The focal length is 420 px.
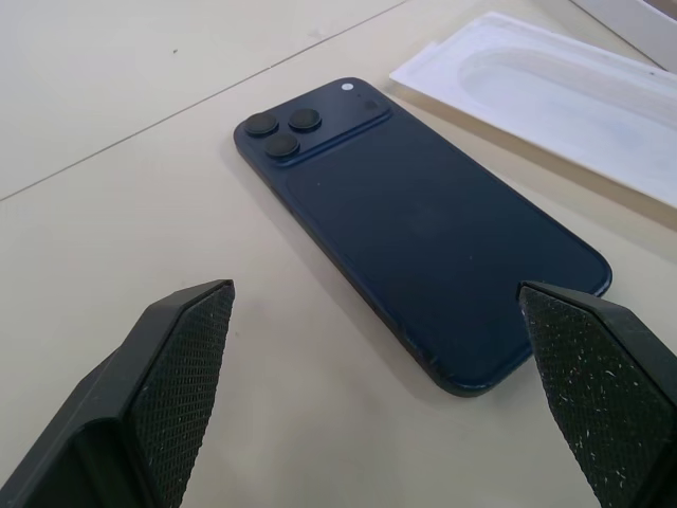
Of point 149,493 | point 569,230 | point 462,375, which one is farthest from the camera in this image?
point 569,230

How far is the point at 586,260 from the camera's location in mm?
138

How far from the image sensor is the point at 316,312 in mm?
142

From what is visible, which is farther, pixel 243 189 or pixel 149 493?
pixel 243 189

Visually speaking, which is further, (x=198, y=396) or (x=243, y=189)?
(x=243, y=189)

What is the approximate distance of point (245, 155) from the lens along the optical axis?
0.605ft

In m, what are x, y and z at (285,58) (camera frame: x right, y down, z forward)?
(-0.031, -0.115, 0.240)

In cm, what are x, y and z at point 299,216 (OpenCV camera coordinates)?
(-1.5, -1.6, 16.0)

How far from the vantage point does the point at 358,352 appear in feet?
0.43

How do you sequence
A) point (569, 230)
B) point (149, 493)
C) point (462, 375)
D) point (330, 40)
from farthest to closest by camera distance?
point (330, 40) → point (569, 230) → point (462, 375) → point (149, 493)

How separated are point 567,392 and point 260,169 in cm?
13.9

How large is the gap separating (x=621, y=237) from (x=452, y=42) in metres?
0.14

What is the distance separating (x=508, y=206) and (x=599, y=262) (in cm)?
3.6

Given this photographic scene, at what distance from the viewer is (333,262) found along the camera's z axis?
5.95 inches

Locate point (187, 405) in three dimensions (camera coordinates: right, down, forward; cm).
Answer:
(-2.7, 2.6, 7.3)

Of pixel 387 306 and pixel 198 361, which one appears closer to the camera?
pixel 198 361

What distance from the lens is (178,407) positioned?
0.227ft

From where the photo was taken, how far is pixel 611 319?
72 millimetres

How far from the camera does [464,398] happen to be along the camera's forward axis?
4.70 inches

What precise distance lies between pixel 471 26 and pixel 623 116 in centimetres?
10.0

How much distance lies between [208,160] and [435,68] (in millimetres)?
125

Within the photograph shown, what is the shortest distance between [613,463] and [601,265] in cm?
8.8

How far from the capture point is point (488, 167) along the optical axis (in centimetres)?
18.1
